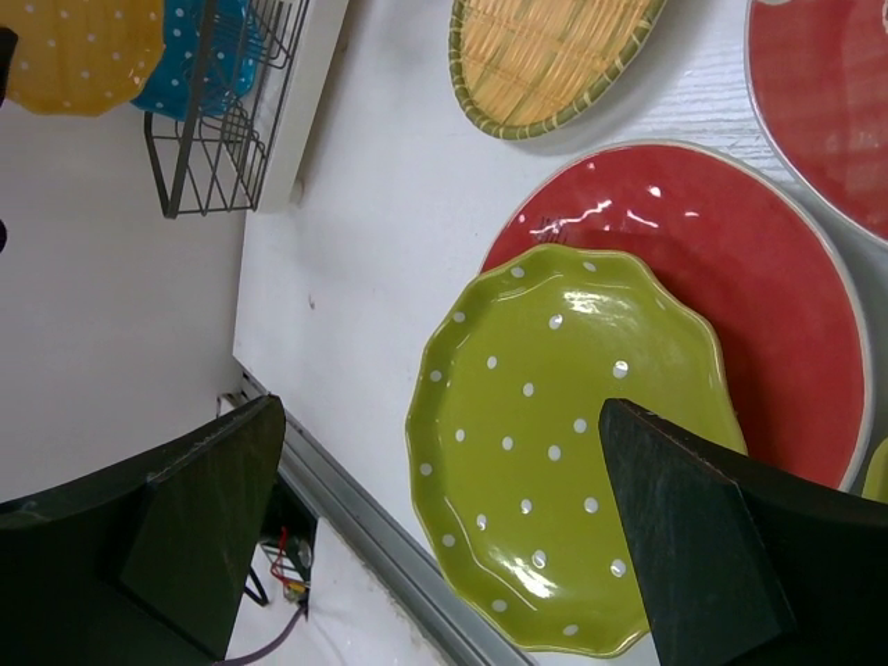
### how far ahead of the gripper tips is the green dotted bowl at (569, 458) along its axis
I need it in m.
0.046 meters

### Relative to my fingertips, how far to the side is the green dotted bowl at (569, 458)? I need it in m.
0.063 meters to the right

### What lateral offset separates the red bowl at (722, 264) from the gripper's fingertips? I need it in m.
0.117 meters to the right

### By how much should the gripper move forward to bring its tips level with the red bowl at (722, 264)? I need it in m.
0.088 meters

